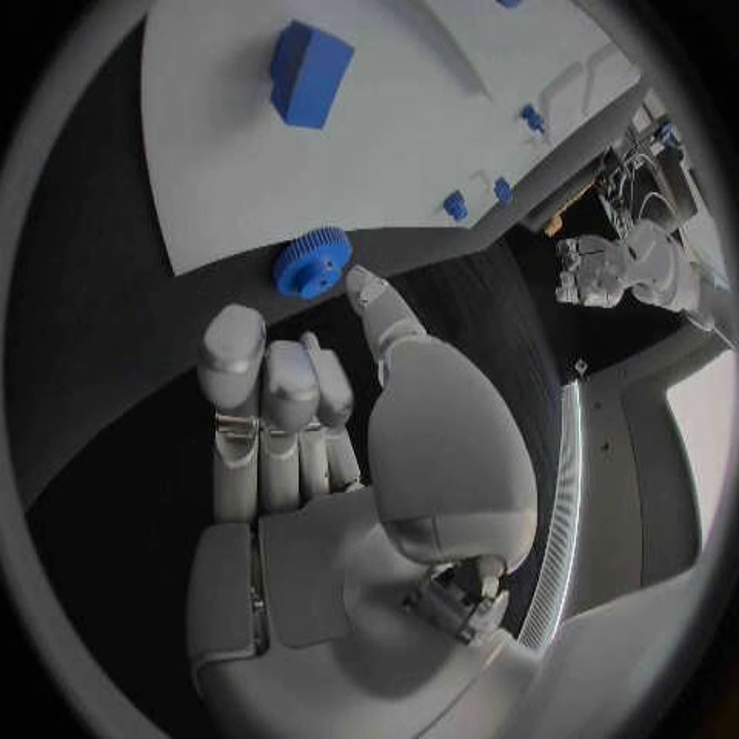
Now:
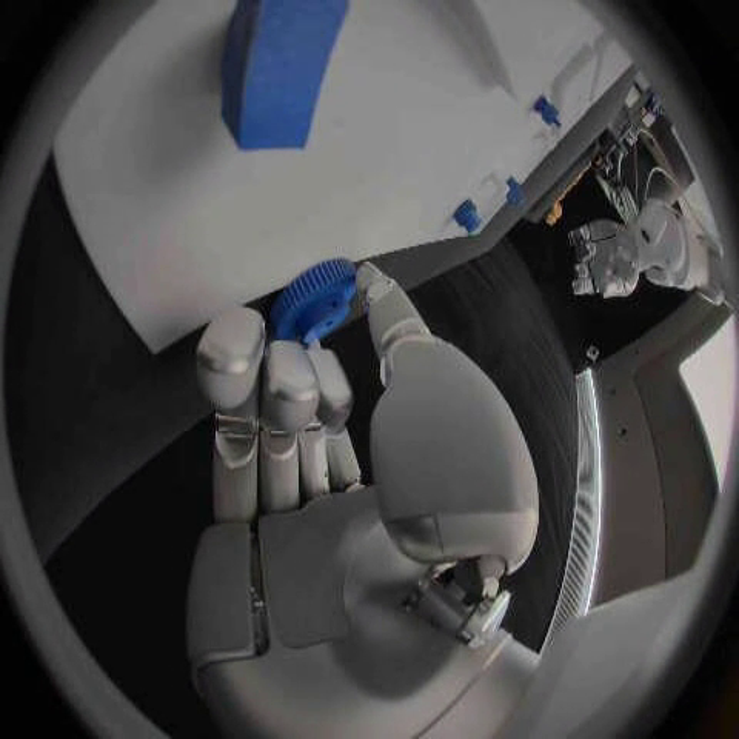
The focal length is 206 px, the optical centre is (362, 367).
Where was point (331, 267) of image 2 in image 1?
[328, 233]
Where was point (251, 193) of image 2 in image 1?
[279, 159]
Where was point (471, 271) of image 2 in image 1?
[464, 266]
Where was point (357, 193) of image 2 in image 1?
[358, 172]
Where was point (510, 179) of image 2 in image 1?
[500, 179]
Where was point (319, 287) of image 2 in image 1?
[317, 249]
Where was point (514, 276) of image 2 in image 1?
[507, 279]
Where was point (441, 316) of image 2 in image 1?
[431, 307]
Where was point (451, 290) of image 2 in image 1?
[443, 283]
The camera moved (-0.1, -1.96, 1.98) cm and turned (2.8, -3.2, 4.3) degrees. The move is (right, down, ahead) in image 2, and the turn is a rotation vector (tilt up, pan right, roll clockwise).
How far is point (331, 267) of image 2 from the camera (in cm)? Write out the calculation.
Same point in image 1: (328, 233)
Lens distortion: too large to triangulate
Estimated depth ≈ 11.1 cm
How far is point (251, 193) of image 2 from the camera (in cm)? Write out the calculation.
Same point in image 1: (279, 159)
Lens distortion: too large to triangulate
Estimated depth ≈ 5.0 cm
